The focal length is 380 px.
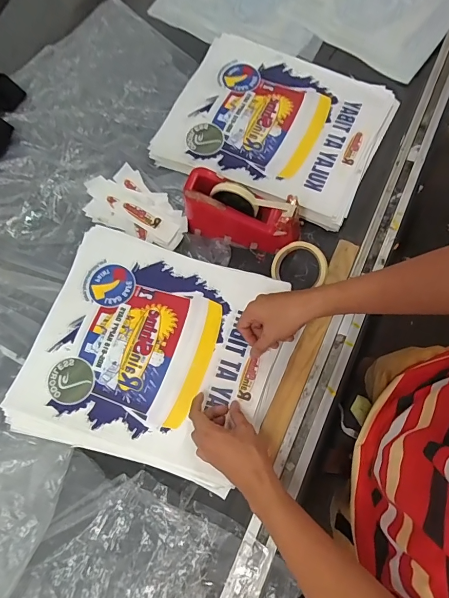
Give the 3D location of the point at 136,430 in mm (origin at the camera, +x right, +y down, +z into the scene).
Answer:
(-132, 203, 574)

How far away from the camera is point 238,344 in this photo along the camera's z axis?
0.612 m

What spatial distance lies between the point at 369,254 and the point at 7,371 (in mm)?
657

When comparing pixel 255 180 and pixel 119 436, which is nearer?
pixel 119 436

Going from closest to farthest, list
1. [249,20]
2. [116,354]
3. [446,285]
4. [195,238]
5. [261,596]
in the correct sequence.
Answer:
[446,285] → [261,596] → [116,354] → [195,238] → [249,20]

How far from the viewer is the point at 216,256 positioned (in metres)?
0.706

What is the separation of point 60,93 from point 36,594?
3.016 feet

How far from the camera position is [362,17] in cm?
90.1

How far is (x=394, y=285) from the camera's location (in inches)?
17.84

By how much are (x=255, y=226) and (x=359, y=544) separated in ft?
1.659

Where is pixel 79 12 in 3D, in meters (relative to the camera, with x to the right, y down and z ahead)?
(-0.381, -0.761, 1.140)

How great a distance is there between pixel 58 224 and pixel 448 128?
166.6cm

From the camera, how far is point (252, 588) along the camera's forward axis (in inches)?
19.03

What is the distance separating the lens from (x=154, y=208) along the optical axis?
0.738m

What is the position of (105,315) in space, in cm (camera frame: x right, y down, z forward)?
(-19.2, 3.2, 64.4)

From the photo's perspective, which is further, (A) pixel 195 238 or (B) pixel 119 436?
(A) pixel 195 238

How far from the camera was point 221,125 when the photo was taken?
31.45 inches

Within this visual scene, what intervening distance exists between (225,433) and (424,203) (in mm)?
1427

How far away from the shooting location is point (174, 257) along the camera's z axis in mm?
665

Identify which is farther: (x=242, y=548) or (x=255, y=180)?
(x=255, y=180)

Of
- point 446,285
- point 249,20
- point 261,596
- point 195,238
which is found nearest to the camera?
point 446,285

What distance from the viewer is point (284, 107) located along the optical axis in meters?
0.803

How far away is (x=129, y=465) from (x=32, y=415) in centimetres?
16.7
